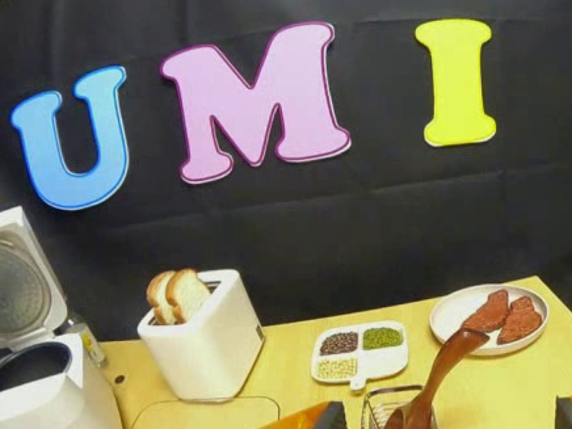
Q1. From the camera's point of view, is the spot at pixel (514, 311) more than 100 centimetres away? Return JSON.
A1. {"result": false}

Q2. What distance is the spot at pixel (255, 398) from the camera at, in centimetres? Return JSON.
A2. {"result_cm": 61.3}

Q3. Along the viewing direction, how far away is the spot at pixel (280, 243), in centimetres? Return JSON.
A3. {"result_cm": 89.1}

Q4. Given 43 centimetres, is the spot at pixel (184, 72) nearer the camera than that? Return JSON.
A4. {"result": false}

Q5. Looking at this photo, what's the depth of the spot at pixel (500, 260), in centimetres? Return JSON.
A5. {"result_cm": 86.1}

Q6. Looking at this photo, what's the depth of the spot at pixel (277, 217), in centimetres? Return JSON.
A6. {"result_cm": 87.8}

